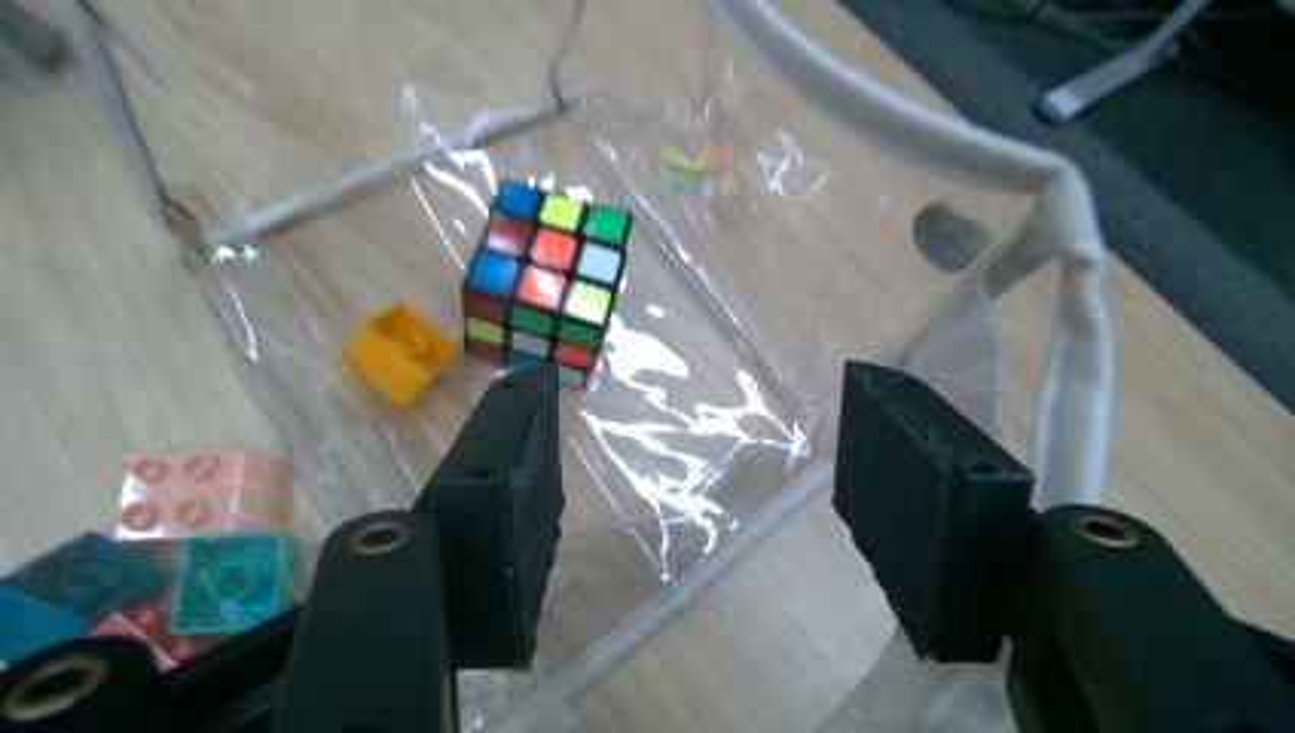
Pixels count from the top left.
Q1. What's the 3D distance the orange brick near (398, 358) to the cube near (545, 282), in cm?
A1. The distance of the orange brick near (398, 358) from the cube near (545, 282) is about 7 cm.

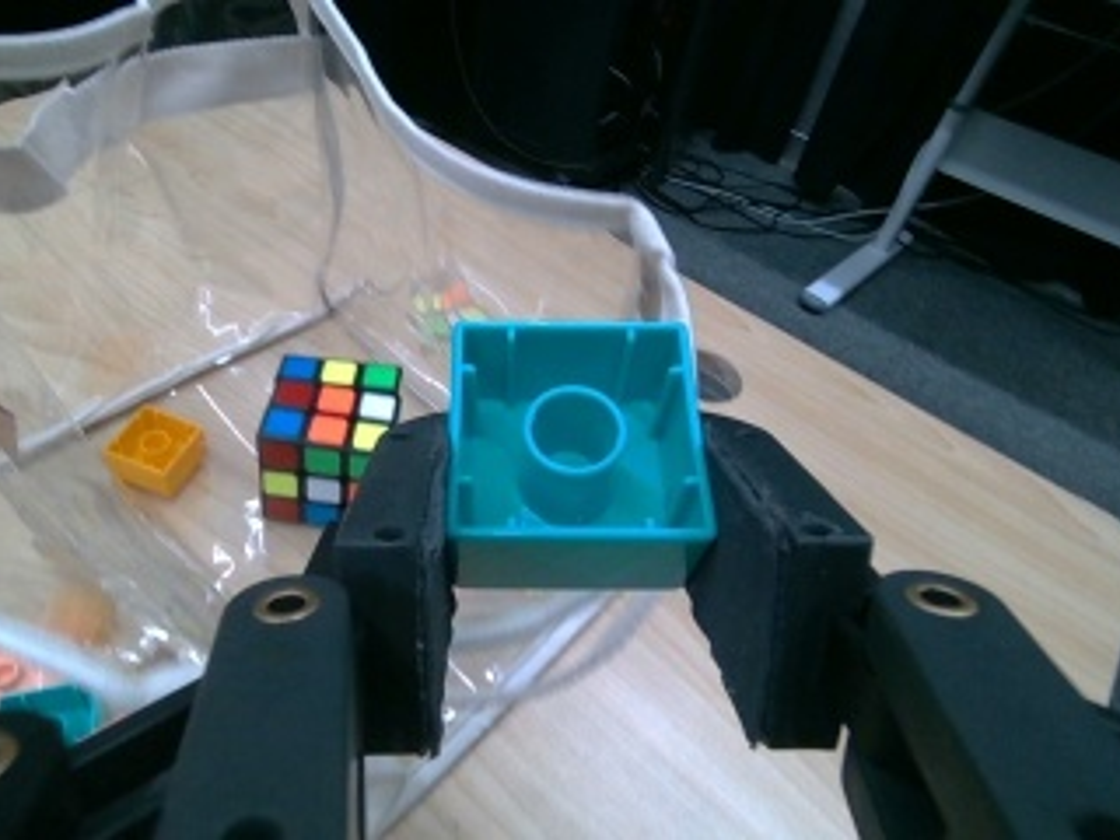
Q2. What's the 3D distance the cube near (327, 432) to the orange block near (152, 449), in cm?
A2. The distance of the cube near (327, 432) from the orange block near (152, 449) is about 9 cm.

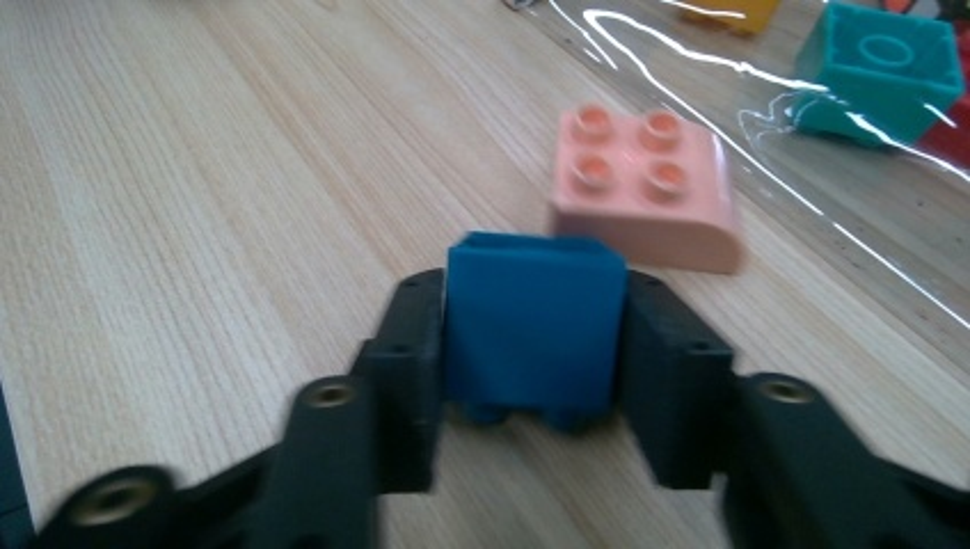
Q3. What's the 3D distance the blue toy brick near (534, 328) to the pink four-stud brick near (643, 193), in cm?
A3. The distance of the blue toy brick near (534, 328) from the pink four-stud brick near (643, 193) is about 5 cm.

